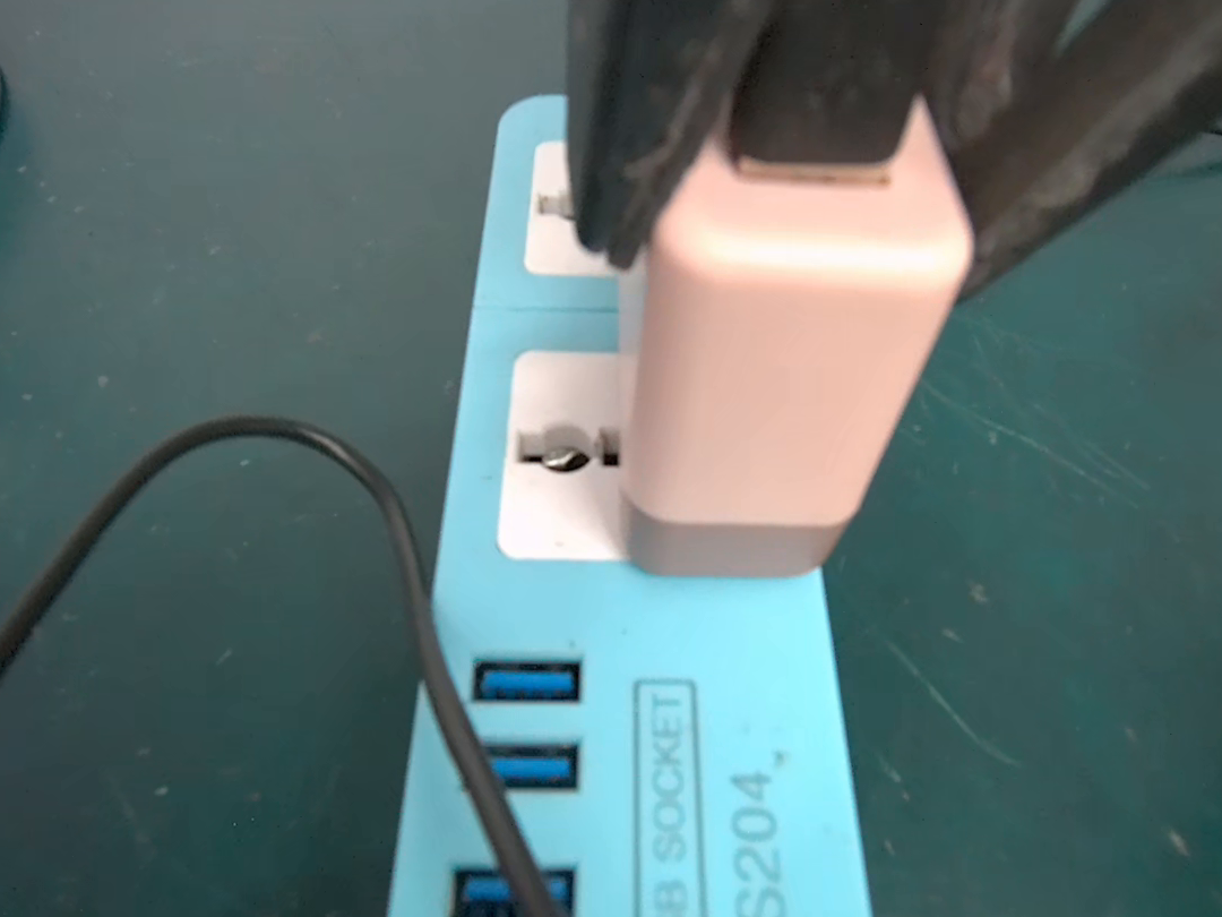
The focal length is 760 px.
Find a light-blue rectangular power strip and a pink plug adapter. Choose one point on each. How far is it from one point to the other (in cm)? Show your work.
Light-blue rectangular power strip: pixel (682, 776), depth ≈ 8.0 cm
Pink plug adapter: pixel (789, 294), depth ≈ 6.3 cm
Gap across the image ≈ 4.3 cm
Depth gap = 8.0 - 6.3 = 1.7 cm
Straight-line distance = √(gap across the image² + depth gap²) = √(4.3² + 1.7²) = 4.6 cm
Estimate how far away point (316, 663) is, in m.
0.12
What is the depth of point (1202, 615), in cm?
13.2
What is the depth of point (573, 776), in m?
0.08
